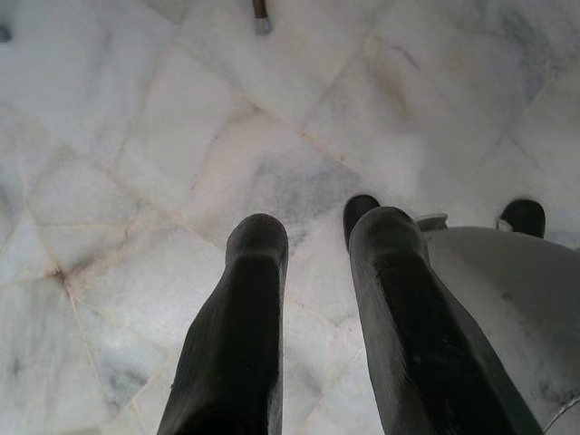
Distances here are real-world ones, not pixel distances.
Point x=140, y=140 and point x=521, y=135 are 61 cm apart.
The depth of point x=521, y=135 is 57 cm.
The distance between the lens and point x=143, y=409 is 66 cm.
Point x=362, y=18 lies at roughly 58 cm from the camera.
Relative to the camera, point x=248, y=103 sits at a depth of 59 cm.
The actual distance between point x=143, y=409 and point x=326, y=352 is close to 35 cm.
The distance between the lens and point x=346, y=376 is 63 cm.
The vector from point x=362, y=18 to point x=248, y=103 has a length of 22 cm.
